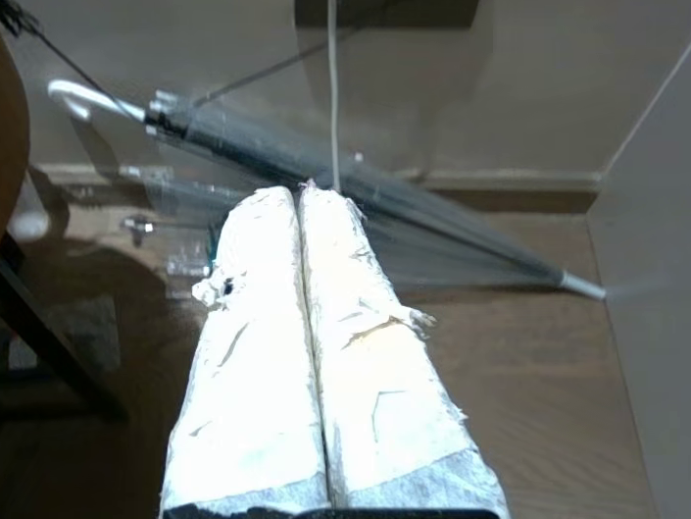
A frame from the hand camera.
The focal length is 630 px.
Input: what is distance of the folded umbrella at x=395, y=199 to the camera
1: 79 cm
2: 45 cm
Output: 1: 79 cm
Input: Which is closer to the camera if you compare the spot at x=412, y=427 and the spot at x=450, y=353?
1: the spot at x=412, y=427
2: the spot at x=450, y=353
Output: 1: the spot at x=412, y=427
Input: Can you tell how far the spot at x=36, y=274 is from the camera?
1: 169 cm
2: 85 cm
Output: 2: 85 cm
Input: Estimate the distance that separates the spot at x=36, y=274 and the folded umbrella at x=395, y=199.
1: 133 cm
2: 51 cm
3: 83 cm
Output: 2: 51 cm
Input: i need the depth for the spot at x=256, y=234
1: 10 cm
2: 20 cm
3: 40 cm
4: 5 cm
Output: 1: 10 cm
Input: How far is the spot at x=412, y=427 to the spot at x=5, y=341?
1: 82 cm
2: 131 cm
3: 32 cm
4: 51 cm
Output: 1: 82 cm
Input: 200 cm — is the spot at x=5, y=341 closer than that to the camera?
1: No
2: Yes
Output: 2: Yes
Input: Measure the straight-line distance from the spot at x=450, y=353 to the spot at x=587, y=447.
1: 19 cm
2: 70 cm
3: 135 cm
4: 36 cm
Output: 1: 19 cm
